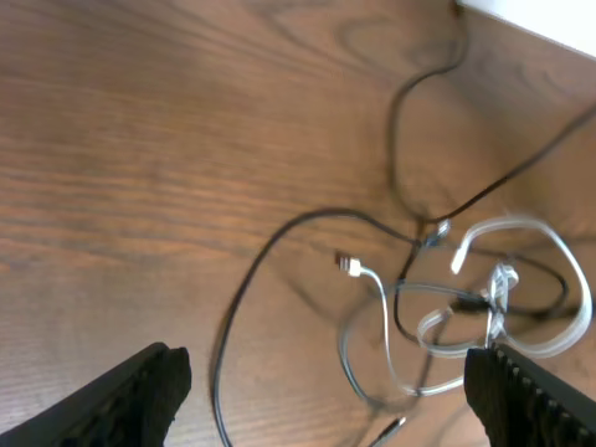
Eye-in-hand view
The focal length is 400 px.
Question: From this vantage point, how far off is the spot at pixel <44, 176>?
Answer: The camera is 31.4 centimeters from the spot at pixel <44, 176>.

Question: What's the z-distance of the spot at pixel <163, 239> from the camera?
Answer: About 34.5 centimeters from the camera.

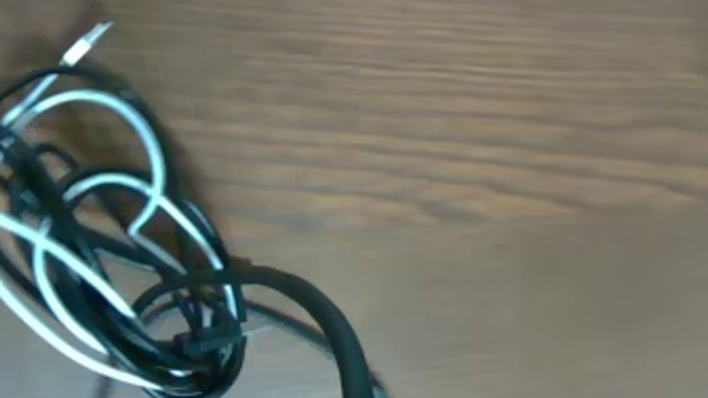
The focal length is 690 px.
Question: From this vantage point, how far off is the spot at pixel <224, 85>?
Answer: The camera is 37.0 centimeters from the spot at pixel <224, 85>.

Question: What's the z-distance of the spot at pixel <376, 367> from the camera?
Answer: About 37.6 centimeters from the camera.

